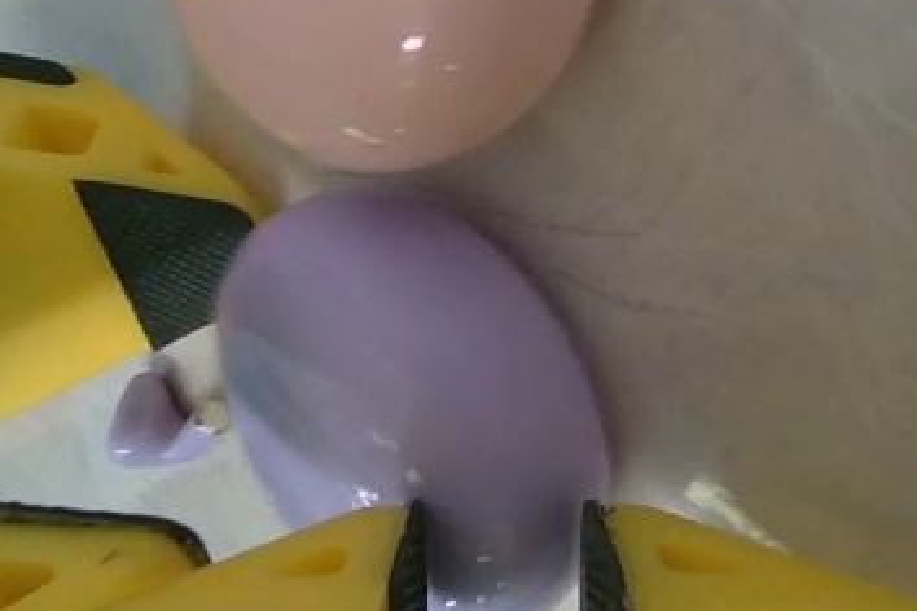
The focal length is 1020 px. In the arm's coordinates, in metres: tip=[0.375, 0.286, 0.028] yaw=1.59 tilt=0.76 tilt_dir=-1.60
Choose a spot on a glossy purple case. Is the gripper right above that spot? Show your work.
Glossy purple case: pixel (407, 389)
Where the gripper would land: (501, 558)
Error right in the image ≈ -0.011 m
Error up in the image ≈ 0.014 m
Image right, in the arm's axes = (cos(yaw), sin(yaw)) = (cos(1.59), sin(1.59)) = (-0.019, 1.000)
Image up, in the arm's axes = (-sin(yaw), cos(yaw)) = (-1.000, -0.019)
Move = error right × image right + error up × image up = -0.011 × (-0.019, 1.000) + 0.014 × (-1.000, -0.019) = (-0.014, -0.011) m
Target = tip + move = (0.375, 0.286) + (-0.014, -0.011) = (0.361, 0.275) m
Distance to move = √((-0.014)² + (-0.011)²) = 0.018 m
Lined up (within 0.02 m)? 0.018 < 0.02, so yes
